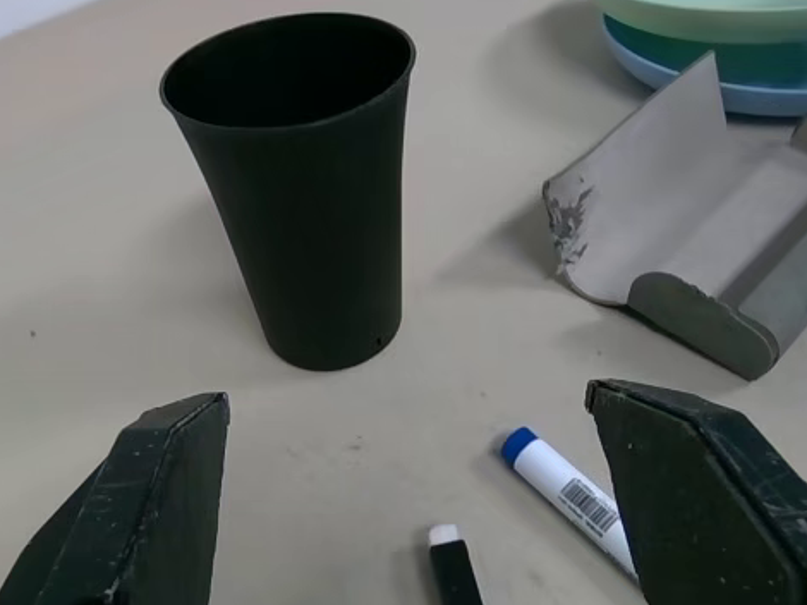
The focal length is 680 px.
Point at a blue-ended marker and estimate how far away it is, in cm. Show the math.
Location: (569, 490)
Edge pixels: (565, 516), (594, 485)
Span in pixels = √((594 − 565)² + (516 − 485)²) = 42 px
Actual span ≈ 1.3 cm
Depth = focal length × actual span / span in pixels = 680 × 1.3 / 42 = 21.0 cm
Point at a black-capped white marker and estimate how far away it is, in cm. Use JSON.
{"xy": [454, 576], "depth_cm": 18.5}
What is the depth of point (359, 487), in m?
0.221
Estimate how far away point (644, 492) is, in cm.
9.0
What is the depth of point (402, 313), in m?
0.273
